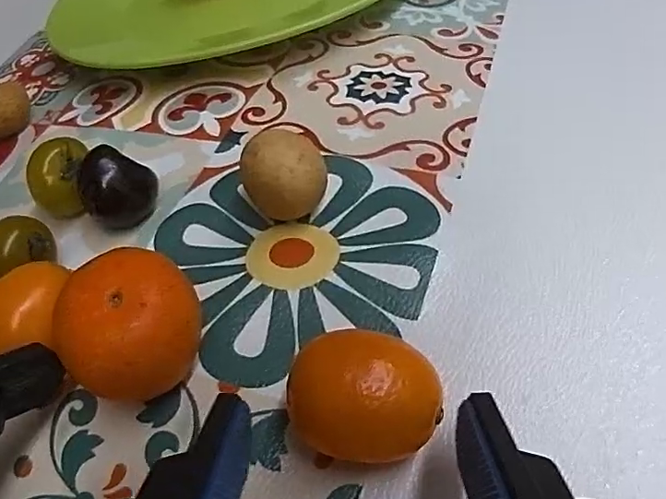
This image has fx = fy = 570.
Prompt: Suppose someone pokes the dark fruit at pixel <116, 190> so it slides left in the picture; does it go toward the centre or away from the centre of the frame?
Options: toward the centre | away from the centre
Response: away from the centre

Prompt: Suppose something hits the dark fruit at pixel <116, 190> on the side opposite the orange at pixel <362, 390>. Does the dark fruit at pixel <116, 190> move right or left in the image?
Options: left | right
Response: right

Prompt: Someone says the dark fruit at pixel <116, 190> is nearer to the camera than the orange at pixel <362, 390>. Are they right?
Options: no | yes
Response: no

